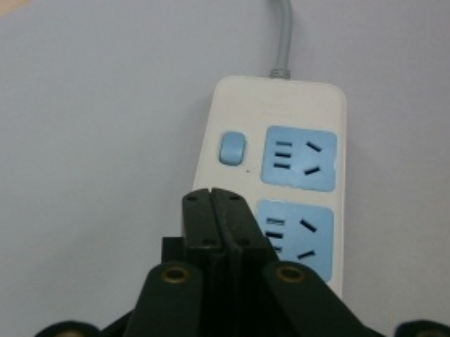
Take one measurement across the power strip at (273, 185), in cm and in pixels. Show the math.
Real size: about 7.2 cm
Endpoints: (194, 184), (344, 187)
Apparent size = sqrt((344 - 194)^2 + (187 - 184)^2) = 150 px
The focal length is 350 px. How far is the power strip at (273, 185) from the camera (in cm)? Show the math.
Distance = focal length * real size / apparent size = 350 * 7.2 / 150 = 16.8 cm
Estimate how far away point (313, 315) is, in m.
0.061
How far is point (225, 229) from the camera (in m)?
0.090
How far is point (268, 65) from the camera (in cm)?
24.3
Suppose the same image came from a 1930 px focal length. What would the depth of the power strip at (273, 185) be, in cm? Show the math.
Distance = focal length * real size / apparent size = 1930 * 7.2 / 150 = 92.6 cm
